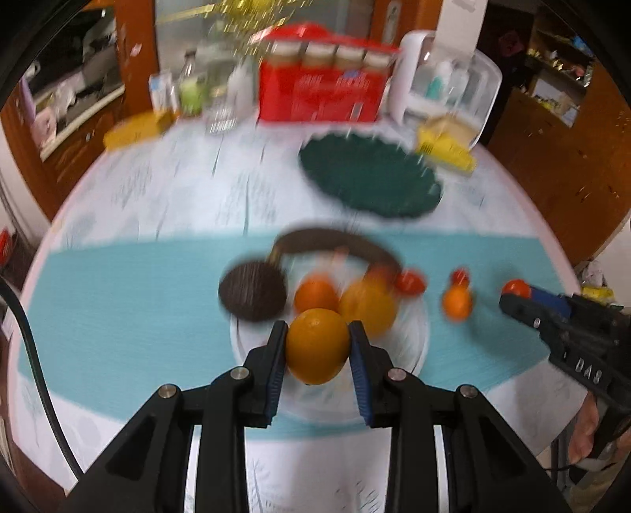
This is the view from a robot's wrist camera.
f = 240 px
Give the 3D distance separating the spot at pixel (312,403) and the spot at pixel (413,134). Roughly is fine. approx. 613 millimeters
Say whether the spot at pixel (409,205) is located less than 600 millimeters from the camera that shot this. yes
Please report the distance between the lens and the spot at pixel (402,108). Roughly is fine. approx. 457 millimeters
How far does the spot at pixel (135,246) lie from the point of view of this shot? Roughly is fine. approx. 264 millimeters
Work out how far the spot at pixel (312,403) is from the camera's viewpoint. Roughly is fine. approx. 192 millimeters
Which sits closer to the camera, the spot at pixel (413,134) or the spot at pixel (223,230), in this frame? the spot at pixel (223,230)
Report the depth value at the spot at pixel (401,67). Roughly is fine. approx. 405 millimeters
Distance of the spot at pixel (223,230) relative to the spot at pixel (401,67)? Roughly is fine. approx. 551 millimeters
